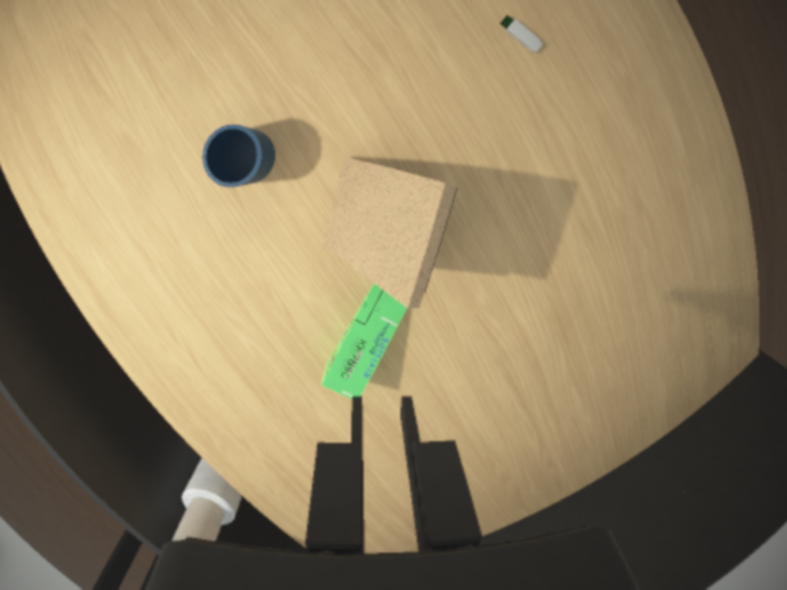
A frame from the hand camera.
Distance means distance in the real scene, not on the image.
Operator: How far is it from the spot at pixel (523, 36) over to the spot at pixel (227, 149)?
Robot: roughly 0.32 m
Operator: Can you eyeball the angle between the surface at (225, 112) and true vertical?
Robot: roughly 90°
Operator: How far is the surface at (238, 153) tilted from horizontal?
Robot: roughly 0°
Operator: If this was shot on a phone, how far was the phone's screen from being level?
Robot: roughly 20°
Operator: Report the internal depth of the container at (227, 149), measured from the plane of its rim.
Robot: roughly 0.04 m
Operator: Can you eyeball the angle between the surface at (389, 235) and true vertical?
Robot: roughly 33°
